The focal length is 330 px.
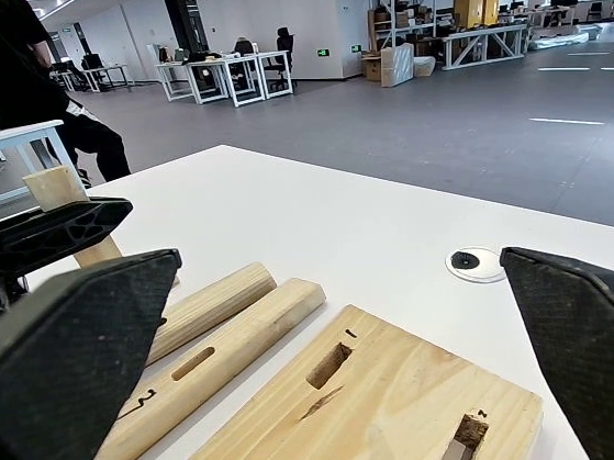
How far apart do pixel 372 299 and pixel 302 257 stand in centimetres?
10.6

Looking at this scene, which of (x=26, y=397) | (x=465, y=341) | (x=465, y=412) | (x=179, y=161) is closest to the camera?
(x=26, y=397)

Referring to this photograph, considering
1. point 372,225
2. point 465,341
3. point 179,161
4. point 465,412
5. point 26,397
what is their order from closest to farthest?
point 26,397 < point 465,412 < point 465,341 < point 372,225 < point 179,161

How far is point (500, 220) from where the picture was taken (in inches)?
14.42

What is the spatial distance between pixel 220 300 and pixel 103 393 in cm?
25.4

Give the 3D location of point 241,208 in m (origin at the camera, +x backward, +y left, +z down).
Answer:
(-0.519, 0.099, -0.033)

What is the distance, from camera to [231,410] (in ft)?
0.75

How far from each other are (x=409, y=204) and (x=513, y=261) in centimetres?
36.5

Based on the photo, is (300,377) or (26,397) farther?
(300,377)

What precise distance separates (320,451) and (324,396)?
30mm

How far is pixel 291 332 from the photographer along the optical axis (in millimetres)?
279

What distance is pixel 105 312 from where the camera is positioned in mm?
68

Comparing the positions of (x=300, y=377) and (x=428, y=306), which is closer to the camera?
(x=300, y=377)

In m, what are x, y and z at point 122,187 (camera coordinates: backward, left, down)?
(-0.705, 0.368, -0.085)

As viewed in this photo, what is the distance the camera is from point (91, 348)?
0.06 metres

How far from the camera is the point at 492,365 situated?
218 millimetres

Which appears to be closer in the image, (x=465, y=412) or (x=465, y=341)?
(x=465, y=412)

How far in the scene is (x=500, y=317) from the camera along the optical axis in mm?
250

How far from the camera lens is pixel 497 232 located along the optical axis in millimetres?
347

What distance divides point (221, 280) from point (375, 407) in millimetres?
200

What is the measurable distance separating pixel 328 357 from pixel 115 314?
17.2 cm

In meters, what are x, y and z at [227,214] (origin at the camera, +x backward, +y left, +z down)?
(-0.508, 0.117, -0.023)

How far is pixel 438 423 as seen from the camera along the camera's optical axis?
0.550 feet
